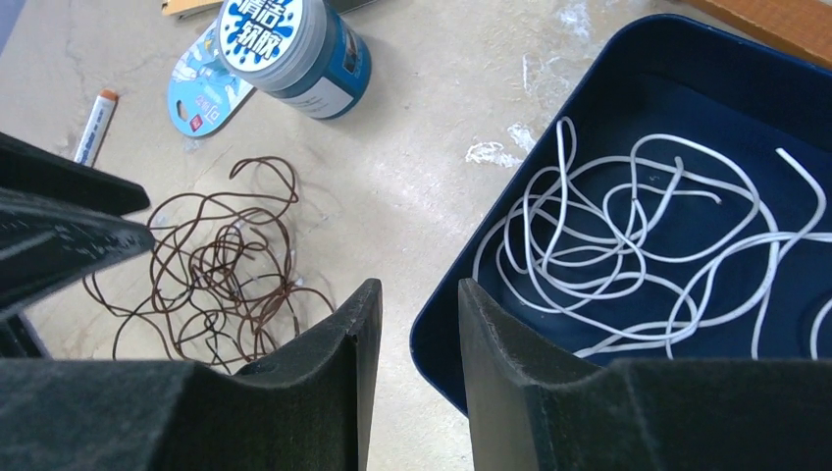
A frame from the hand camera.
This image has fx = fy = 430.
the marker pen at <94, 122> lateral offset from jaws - 295 millimeters left
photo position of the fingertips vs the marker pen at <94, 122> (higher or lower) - lower
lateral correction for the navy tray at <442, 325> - 10 millimeters right
